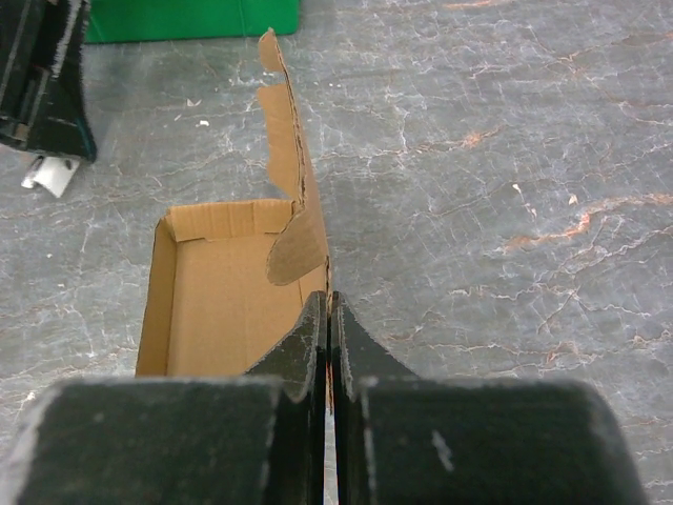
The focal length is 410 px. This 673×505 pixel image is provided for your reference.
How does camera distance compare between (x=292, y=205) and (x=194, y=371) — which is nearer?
(x=194, y=371)

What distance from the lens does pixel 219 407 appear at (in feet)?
0.107

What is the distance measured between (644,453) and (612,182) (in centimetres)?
21.1

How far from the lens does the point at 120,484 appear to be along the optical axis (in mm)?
29

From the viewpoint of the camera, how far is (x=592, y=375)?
0.928 feet

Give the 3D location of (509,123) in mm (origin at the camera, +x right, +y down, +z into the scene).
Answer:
(156, -116, 365)

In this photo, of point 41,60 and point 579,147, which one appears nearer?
point 41,60

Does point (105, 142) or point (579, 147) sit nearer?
point (105, 142)

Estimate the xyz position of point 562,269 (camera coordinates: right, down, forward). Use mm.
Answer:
(174, 13, 313)

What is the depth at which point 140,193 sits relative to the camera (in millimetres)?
317

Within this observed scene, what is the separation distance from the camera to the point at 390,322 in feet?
0.948

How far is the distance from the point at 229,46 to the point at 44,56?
0.173 metres

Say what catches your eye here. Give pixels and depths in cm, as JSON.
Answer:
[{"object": "plain brown cardboard paper box", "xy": [226, 285], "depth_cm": 25.5}, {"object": "green plastic tray", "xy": [190, 21], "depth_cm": 35.9}]

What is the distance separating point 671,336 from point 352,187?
26.0 cm

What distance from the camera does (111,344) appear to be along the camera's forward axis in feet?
0.892

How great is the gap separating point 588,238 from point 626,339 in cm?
8.1

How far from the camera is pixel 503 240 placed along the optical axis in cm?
31.9

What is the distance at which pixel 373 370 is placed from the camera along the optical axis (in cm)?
8.1
